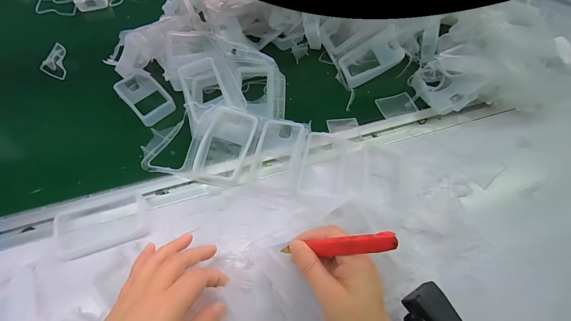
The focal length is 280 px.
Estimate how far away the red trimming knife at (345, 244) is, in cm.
24.9
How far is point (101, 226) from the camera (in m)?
0.320
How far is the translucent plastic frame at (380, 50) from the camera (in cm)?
45.3
